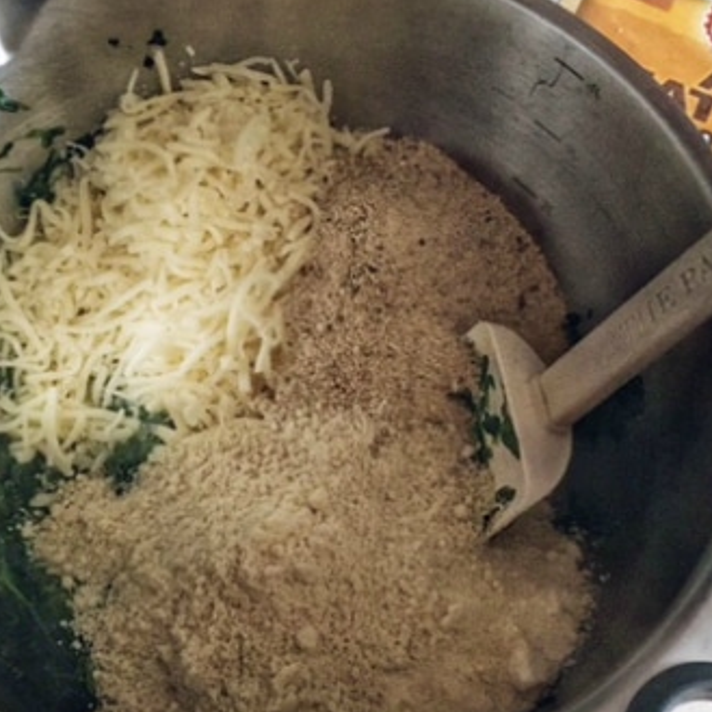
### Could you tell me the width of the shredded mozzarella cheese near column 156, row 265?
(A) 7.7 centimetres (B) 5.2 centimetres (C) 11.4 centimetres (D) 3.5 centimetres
(A)

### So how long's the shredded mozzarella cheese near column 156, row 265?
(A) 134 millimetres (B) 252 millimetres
(A)

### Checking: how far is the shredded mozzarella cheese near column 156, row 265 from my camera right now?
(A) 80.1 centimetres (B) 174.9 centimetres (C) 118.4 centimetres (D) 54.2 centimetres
(D)

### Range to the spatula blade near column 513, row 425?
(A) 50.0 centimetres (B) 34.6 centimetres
(A)

